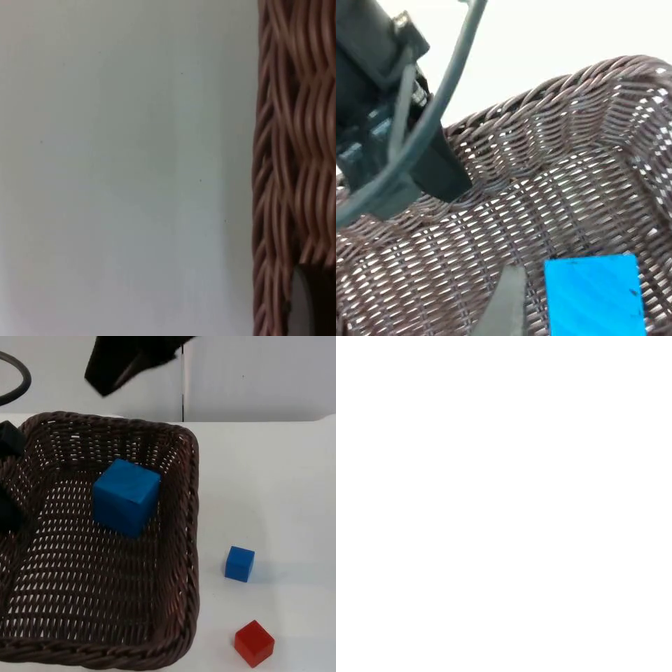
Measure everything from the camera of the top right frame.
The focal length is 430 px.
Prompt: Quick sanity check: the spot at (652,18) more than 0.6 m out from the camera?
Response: no

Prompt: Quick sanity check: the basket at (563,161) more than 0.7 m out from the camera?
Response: no

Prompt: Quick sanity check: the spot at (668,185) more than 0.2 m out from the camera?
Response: yes

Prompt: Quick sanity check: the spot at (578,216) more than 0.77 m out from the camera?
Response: no

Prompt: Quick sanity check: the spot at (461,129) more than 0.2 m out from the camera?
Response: yes

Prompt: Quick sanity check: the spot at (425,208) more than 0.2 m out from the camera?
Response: yes

